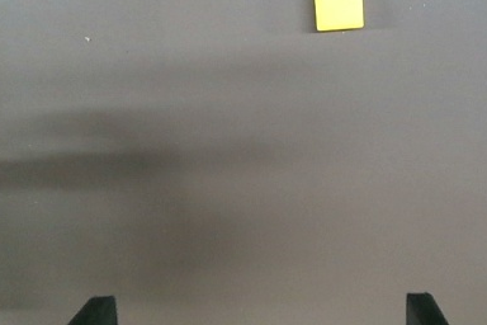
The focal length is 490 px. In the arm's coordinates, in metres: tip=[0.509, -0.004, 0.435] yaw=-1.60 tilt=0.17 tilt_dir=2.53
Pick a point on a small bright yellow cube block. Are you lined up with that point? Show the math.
Small bright yellow cube block: pixel (337, 0)
Where the gripper would land: (315, 81)
Offset right in the picture ~ 0.025 m
Offset up in the picture ~ 0.094 m
Picture right, in the arm's axes = (cos(yaw), sin(yaw)) = (cos(-1.60), sin(-1.60)) = (-0.029, -1.000)
Picture up, in the arm's axes = (-sin(yaw), cos(yaw)) = (1.000, -0.029)
Move = offset right * picture right + offset up * picture up = 0.025 * (-0.029, -1.000) + 0.094 * (1.000, -0.029) = (0.093, -0.028) m
New position = tip + move = (0.509, -0.004) + (0.093, -0.028) = (0.602, -0.032) m
Length of the move = sqrt(0.093**2 + (-0.028)**2) = 0.097 m
Lined up (within 0.02 m)? 0.097 >= 0.02, so no
